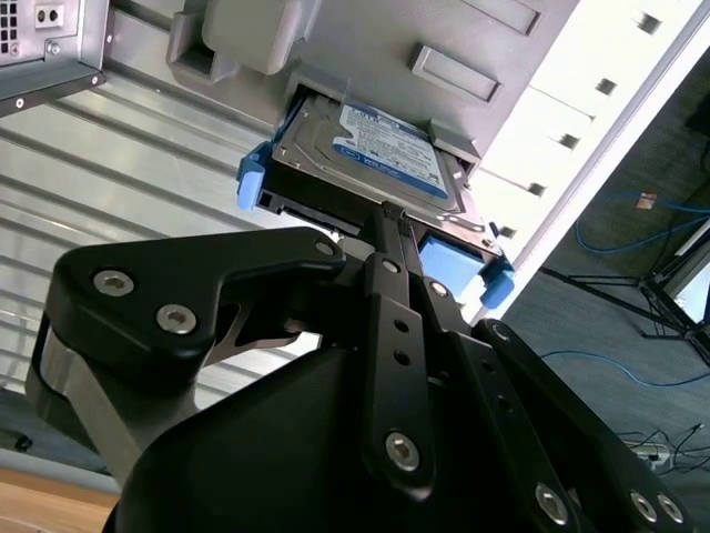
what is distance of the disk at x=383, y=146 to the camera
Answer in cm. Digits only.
22.5
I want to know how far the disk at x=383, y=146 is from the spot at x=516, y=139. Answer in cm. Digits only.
13.3
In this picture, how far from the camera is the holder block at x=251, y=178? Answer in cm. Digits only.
15.7
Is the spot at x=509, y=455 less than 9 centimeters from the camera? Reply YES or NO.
YES
